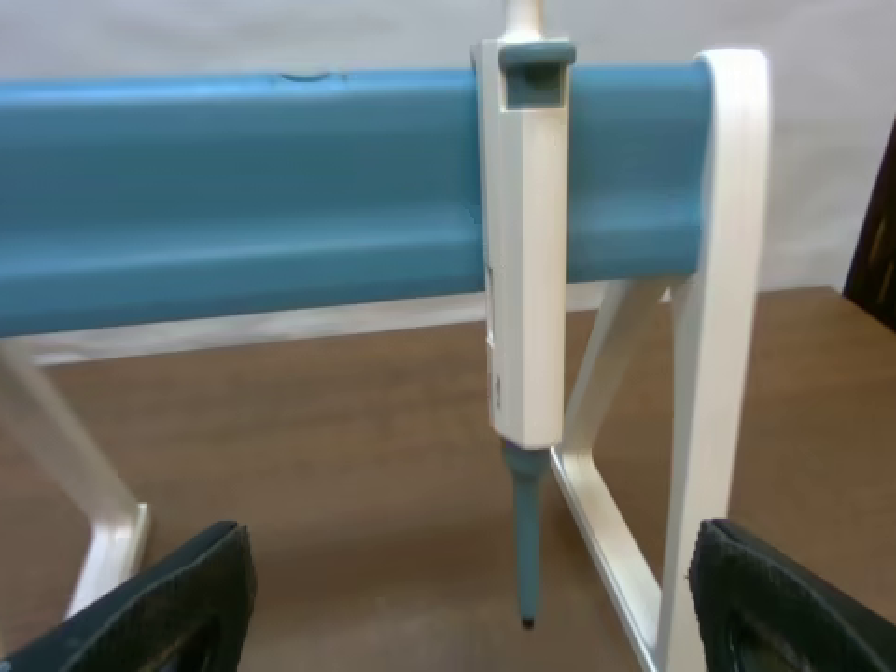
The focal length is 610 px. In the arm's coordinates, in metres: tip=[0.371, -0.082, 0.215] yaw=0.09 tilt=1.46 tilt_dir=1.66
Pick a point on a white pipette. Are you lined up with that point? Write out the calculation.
White pipette: pixel (521, 264)
Going straight down, the gripper lands: below the image
Error right in the image ≈ 0.012 m
Error up in the image ≈ 0.110 m
Image right, in the arm's axes = (cos(yaw), sin(yaw)) = (cos(0.09), sin(0.09)) = (0.996, 0.090)
Image up, in the arm's axes = (-sin(yaw), cos(yaw)) = (-0.090, 0.996)
Move = error right · image right + error up · image up = 0.012 · (0.996, 0.090) + 0.110 · (-0.090, 0.996) = (0.002, 0.111) m
Target = tip + move = (0.371, -0.082) + (0.002, 0.111) = (0.373, 0.029) m
Length of the move = √(0.002² + 0.111²) = 0.111 m
Lined up (within 0.02 m)? 0.111 ≥ 0.02, so no
